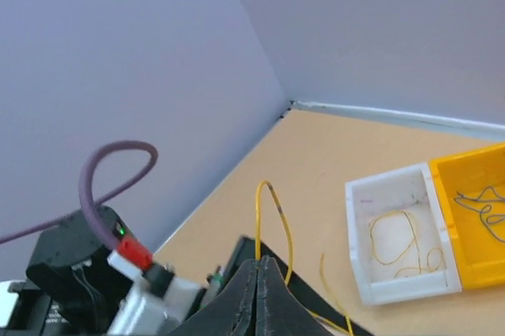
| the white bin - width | 4.6 inches |
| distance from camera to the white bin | 23.7 inches |
